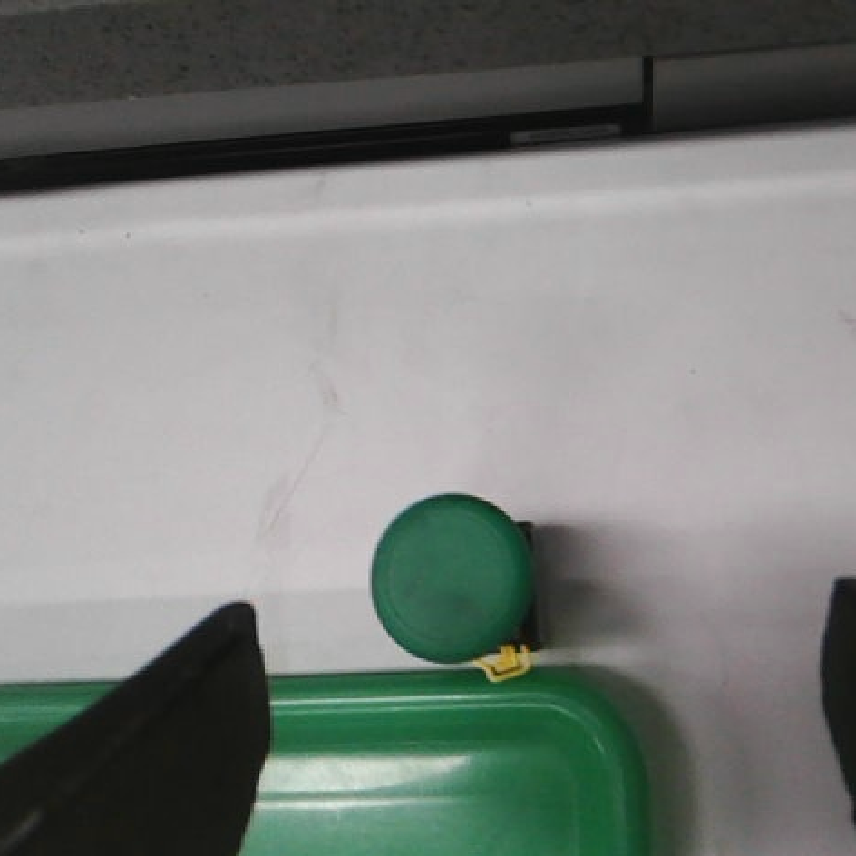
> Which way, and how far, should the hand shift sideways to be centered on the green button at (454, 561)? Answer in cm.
Maybe 2.2 centimetres to the left.
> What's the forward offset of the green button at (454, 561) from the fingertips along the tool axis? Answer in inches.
About 3.3 inches along the axis.
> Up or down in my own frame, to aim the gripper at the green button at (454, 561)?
It's down in the gripper's frame.
